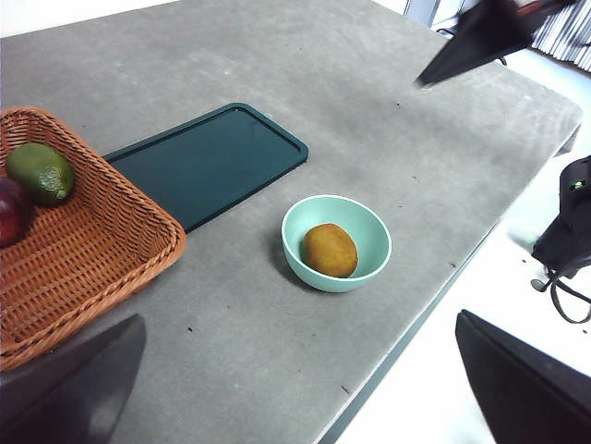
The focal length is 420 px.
1. In a straight line, how far is the orange-brown fruit from the fingertips in mm? Roughly is fine. Just the number.
326
2. How far am I from the mint-green bowl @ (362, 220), measured at the fingertips in mm? Roughly is fine. Just the number.
376
3. What's the horizontal offset of the green fruit from the tool tip in this view in mm? Roughly is fine.
left 271
4. How far should the end effector advance along its axis to be level with the green fruit in mm? Roughly is fine. Just the number.
319
